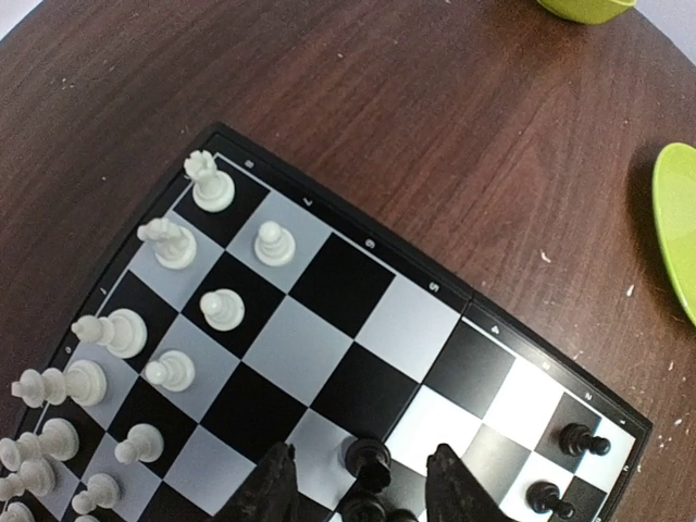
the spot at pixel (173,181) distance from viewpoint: 14.6 cm
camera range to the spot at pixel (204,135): 15.2 cm
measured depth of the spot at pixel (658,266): 18.8 cm
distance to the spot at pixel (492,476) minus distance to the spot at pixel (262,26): -5.6 cm
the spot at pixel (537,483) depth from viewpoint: 13.5 cm
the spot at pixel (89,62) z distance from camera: 17.3 cm
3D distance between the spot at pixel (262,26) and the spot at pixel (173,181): 12.3 cm
